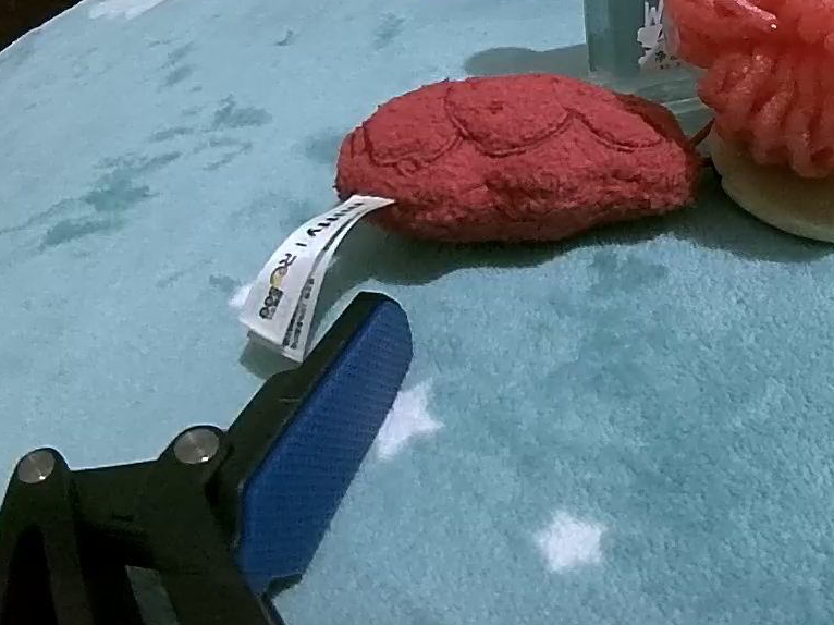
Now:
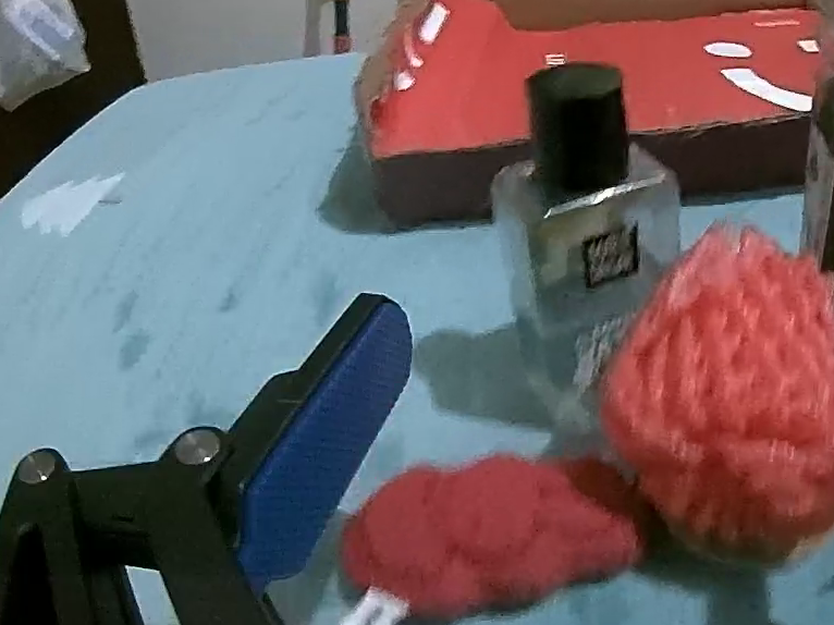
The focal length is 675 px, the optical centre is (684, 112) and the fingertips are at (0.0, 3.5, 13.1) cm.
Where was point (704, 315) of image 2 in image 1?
out of view
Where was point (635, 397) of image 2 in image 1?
out of view
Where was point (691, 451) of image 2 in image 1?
[763, 17]
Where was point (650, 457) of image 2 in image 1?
[713, 30]
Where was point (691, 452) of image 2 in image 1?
[763, 17]
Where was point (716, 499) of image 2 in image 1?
[787, 90]
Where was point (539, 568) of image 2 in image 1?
[564, 167]
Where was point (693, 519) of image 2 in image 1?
[756, 122]
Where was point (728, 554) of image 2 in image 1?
[796, 188]
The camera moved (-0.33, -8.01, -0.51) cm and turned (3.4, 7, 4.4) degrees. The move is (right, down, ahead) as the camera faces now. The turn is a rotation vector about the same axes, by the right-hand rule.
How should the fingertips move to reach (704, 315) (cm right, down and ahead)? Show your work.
In image 1: out of view, so can't triangulate
Estimated depth: about 14.4 cm
Right of the camera: about 0.4 cm
Down from the camera: about 4.5 cm
From the fingertips = (right, down, depth) - fingertips = (0.4, 4.5, 14.4) - (0.0, 3.5, 13.1) = (0.4, 1.0, 1.3) cm
If I closed now, would that point be between the fingertips? maybe
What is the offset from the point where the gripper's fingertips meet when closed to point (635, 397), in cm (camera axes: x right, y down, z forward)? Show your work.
In image 1: out of view, so can't triangulate
Estimated depth: about 13.2 cm
Right of the camera: about -1.0 cm
Down from the camera: about 6.0 cm
From the fingertips = (right, down, depth) - fingertips = (-1.0, 6.0, 13.2) - (0.0, 3.5, 13.1) = (-1.0, 2.5, 0.1) cm
If I closed now, would that point be between the fingertips? no
